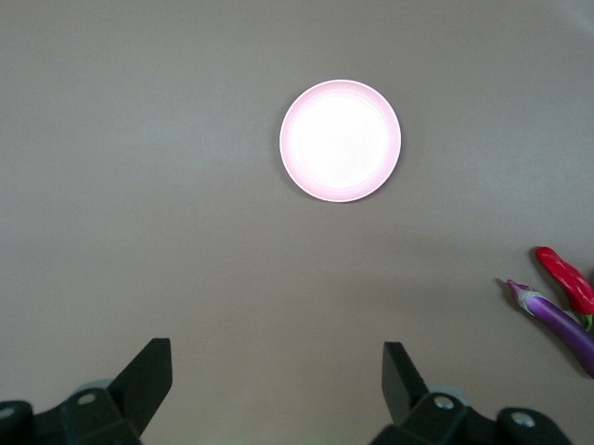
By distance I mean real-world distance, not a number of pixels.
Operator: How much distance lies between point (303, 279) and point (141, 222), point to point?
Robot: roughly 30.9 centimeters
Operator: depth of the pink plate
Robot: roughly 60.8 centimeters
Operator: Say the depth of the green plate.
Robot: can't see any green plate
